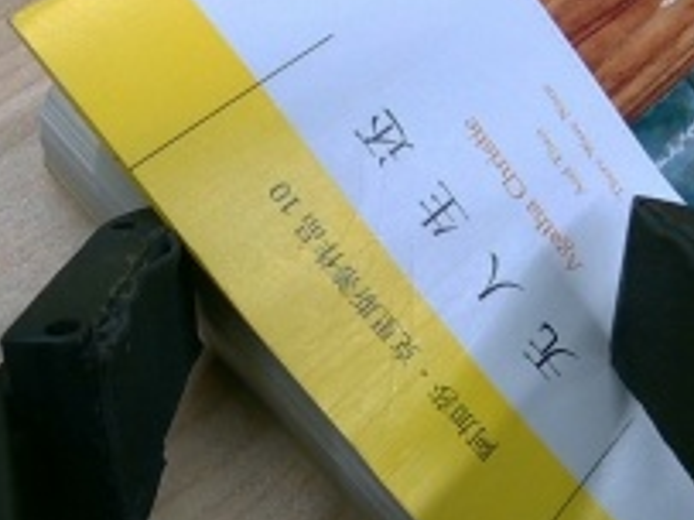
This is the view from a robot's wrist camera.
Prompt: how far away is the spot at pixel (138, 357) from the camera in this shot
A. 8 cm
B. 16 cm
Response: A. 8 cm

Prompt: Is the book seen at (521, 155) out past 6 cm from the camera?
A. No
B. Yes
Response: B. Yes

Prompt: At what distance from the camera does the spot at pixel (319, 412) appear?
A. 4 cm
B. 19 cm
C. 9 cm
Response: C. 9 cm

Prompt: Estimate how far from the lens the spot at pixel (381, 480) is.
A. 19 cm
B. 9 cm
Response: B. 9 cm

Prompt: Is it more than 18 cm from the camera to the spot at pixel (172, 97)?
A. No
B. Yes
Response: A. No

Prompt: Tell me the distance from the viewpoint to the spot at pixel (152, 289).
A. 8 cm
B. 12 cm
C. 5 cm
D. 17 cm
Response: A. 8 cm

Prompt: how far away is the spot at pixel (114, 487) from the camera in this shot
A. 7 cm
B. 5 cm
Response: A. 7 cm

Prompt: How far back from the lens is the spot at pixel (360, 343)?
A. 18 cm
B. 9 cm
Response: B. 9 cm

